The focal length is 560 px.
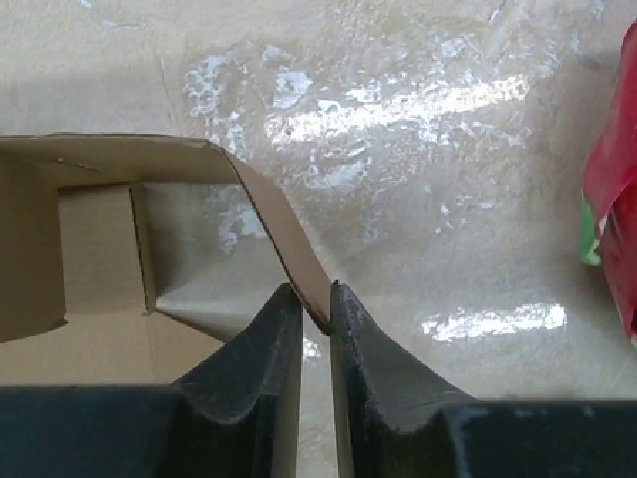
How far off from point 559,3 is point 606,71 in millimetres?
30

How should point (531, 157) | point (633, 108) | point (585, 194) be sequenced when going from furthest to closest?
point (531, 157)
point (585, 194)
point (633, 108)

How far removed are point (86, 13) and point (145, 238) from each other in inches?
3.52

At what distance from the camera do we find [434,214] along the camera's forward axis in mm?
212

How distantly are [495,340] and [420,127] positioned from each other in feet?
0.284

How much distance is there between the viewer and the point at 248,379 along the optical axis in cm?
8.4

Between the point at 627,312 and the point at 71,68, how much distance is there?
21.5 cm

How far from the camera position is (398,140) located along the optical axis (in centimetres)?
21.0

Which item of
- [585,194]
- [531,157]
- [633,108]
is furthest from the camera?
[531,157]

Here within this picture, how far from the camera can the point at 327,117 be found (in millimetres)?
211

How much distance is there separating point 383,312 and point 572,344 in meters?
0.073

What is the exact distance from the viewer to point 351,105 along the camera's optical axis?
0.687ft

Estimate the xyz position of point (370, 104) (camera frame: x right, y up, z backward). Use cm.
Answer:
(1.9, 5.0, -20.9)

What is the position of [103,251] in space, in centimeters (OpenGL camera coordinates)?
(-8.5, -0.5, -22.0)

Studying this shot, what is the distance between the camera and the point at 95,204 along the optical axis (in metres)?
0.216

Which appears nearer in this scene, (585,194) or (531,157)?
(585,194)

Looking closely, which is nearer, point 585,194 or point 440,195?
point 585,194

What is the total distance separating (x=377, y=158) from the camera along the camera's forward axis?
211 millimetres

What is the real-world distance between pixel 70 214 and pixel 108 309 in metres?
0.041

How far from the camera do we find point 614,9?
0.200 metres

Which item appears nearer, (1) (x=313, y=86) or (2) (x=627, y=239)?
(2) (x=627, y=239)

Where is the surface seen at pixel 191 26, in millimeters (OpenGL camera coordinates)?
(-48, 81, -210)

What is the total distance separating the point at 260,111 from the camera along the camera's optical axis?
0.695 ft
